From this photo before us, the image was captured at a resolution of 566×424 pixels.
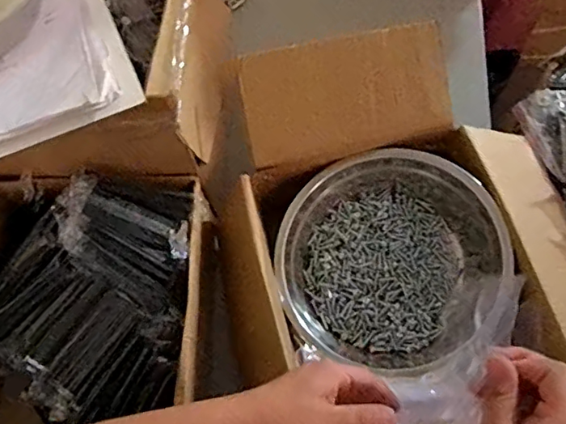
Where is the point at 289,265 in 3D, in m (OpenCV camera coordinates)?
(0.008, 0.063, 0.640)

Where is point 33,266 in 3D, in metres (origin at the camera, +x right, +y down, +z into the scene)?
(-0.272, 0.060, 0.582)

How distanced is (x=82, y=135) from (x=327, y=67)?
29.1 cm

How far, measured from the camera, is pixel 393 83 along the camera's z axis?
61.9 centimetres

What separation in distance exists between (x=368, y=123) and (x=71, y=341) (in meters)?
0.411

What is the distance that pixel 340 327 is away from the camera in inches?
24.22

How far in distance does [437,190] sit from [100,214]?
16.35 inches

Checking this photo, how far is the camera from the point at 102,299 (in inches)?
22.64

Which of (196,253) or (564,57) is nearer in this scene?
(196,253)

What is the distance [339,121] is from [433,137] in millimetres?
113

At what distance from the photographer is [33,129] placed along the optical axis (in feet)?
1.585

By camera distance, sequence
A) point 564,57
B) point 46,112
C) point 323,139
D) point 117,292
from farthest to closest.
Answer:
point 564,57
point 323,139
point 117,292
point 46,112

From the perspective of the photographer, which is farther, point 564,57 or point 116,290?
point 564,57

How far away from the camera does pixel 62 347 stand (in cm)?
56.5

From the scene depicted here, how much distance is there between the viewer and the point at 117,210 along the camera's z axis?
58.2 centimetres

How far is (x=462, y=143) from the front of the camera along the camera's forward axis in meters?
0.620

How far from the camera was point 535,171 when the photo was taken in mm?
637

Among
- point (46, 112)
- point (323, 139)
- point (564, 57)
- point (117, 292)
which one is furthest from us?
point (564, 57)

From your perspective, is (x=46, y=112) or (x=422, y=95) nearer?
(x=46, y=112)

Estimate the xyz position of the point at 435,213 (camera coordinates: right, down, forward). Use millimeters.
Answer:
(188, 1, 658)

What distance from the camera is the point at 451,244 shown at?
2.128 feet

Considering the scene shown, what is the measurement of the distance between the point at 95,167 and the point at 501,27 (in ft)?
3.505

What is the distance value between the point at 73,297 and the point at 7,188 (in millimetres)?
143
